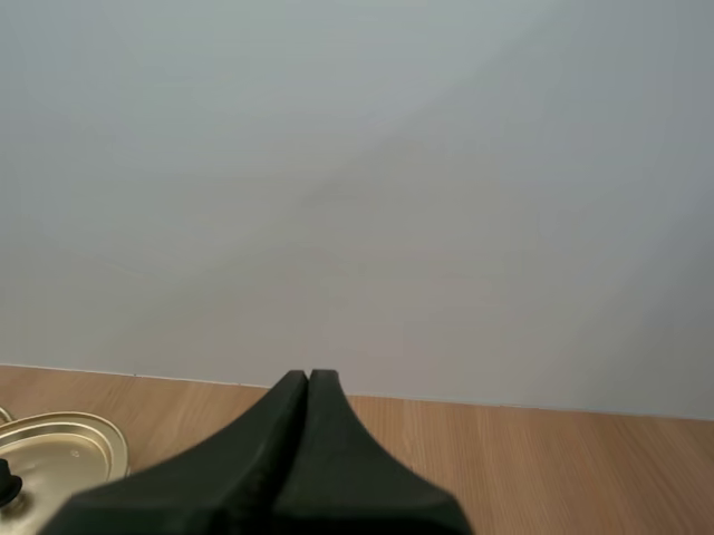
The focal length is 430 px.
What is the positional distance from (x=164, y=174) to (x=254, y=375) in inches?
9.97

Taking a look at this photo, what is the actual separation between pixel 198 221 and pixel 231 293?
0.087 metres

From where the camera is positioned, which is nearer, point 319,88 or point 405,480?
point 405,480

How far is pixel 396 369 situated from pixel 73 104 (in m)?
0.419

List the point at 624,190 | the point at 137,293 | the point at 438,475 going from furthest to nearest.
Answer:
1. the point at 137,293
2. the point at 438,475
3. the point at 624,190

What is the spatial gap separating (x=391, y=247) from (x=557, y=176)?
0.537 ft

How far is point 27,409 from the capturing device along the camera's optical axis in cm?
49.6

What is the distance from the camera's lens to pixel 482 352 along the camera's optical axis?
476 millimetres

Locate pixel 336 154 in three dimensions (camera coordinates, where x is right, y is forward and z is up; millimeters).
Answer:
(-21, 392, 107)

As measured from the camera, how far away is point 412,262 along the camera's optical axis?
43.4 centimetres

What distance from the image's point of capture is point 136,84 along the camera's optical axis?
0.379 meters

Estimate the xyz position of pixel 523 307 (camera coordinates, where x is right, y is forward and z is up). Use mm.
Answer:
(169, 445, -36)

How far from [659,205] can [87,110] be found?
0.528m

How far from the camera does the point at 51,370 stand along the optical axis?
0.554 m

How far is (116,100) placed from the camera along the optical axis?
1.273 ft

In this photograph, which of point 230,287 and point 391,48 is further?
point 230,287

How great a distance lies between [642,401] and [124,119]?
2.024ft

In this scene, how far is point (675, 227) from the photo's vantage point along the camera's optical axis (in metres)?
0.392

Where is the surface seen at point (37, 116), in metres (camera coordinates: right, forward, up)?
(-0.302, 0.401, 0.146)

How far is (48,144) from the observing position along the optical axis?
41.3 cm

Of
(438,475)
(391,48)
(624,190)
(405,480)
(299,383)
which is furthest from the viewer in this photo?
(438,475)

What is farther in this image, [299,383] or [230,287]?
[230,287]

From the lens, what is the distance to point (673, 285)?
1.372 ft
